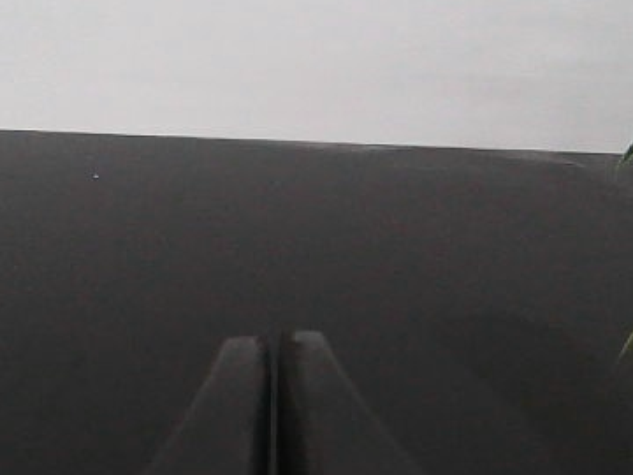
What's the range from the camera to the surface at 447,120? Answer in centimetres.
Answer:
88.0
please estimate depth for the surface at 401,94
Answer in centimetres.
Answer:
86.5
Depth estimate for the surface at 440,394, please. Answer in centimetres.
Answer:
47.9
